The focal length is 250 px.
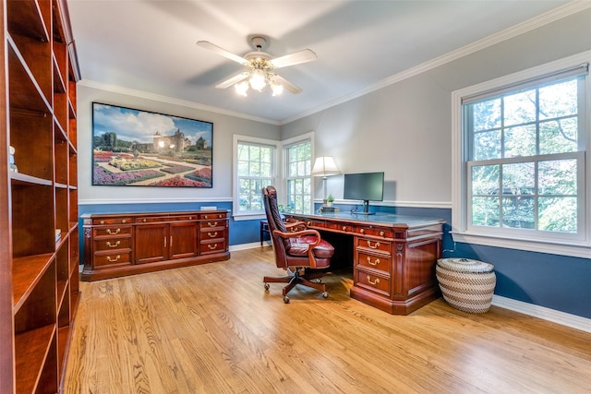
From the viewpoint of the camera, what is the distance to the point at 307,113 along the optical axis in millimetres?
4586

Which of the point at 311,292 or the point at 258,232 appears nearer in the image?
the point at 311,292

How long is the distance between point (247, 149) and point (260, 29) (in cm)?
278

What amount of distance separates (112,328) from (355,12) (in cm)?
322

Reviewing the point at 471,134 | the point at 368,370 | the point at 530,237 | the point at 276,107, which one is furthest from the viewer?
the point at 276,107

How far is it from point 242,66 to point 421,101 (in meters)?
2.14

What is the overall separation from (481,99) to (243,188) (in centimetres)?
378

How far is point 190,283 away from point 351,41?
3152 mm

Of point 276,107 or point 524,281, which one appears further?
point 276,107

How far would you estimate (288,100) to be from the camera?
4.06m

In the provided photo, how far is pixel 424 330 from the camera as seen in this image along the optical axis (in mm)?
2004

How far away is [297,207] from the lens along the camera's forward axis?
498cm

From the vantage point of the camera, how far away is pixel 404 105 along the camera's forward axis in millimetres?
3133

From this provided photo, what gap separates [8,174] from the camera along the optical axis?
647 millimetres

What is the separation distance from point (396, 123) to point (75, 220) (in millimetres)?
3723

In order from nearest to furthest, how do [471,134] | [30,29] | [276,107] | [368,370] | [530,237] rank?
[30,29], [368,370], [530,237], [471,134], [276,107]

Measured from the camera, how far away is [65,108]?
5.74 ft

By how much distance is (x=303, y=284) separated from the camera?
2744 mm

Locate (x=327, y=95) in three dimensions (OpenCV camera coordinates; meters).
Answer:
(0.49, -1.55, 3.87)

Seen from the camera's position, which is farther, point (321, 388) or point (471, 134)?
point (471, 134)

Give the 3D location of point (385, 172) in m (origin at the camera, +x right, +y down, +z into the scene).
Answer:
(1.19, -0.33, 3.35)

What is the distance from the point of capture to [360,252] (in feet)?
8.38

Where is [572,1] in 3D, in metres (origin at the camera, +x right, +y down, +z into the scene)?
(2.15, -1.53, 1.98)
